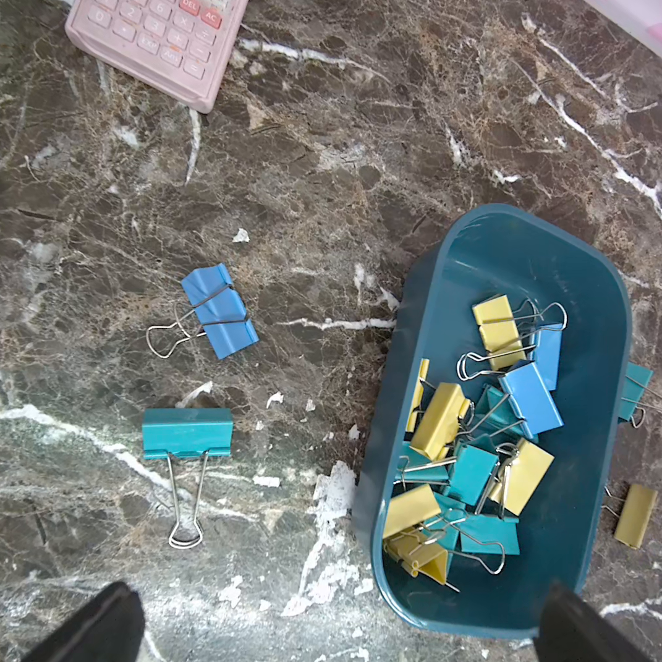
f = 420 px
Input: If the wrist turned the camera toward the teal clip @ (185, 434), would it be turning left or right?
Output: Left.
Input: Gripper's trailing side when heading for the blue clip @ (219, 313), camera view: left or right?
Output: Right.
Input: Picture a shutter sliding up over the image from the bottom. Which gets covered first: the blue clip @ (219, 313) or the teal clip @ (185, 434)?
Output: The teal clip.
